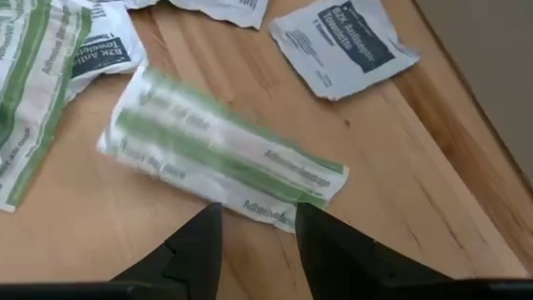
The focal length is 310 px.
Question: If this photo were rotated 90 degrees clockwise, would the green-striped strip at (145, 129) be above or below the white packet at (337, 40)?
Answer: above

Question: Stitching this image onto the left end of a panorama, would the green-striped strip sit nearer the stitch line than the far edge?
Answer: no

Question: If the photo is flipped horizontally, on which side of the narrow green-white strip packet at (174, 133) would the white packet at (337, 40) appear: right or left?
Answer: left

